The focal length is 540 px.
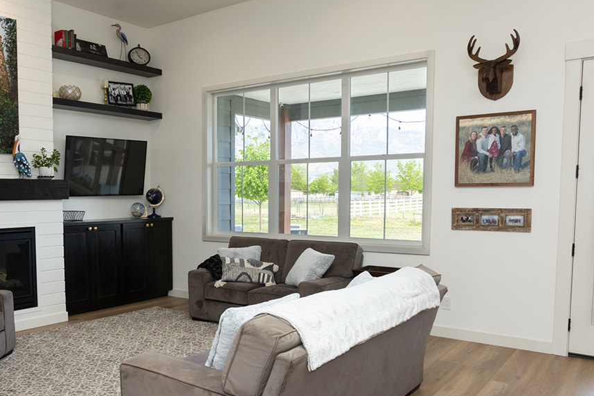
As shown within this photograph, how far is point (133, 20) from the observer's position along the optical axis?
6.72 m

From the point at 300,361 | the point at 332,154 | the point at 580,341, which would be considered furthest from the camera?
the point at 332,154

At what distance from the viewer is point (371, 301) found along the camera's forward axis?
2686 mm

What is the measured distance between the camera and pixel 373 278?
3.08 m

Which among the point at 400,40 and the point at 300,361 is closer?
the point at 300,361

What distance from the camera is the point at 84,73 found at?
623 centimetres

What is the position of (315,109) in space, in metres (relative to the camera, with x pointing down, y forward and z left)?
(-0.92, 5.98, -0.16)

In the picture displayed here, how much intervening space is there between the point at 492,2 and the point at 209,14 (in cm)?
312

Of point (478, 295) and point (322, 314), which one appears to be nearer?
point (322, 314)

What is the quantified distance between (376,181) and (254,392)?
3.79 meters

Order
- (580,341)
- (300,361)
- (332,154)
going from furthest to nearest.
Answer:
(332,154) > (580,341) > (300,361)

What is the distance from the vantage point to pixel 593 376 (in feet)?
13.7

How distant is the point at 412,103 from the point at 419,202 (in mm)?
928

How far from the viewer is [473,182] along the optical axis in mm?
5025

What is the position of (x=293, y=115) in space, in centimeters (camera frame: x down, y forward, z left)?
(-89, 613, 7)

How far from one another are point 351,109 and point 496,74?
1.38m

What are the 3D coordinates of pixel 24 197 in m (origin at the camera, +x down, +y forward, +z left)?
(-0.02, 4.97, 2.65)

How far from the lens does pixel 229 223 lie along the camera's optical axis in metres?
6.56

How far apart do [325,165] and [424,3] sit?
5.70ft

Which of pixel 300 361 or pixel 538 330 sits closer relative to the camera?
pixel 300 361

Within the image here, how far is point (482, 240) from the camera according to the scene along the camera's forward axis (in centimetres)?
501

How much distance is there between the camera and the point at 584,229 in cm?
462

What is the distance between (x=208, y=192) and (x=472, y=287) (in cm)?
313
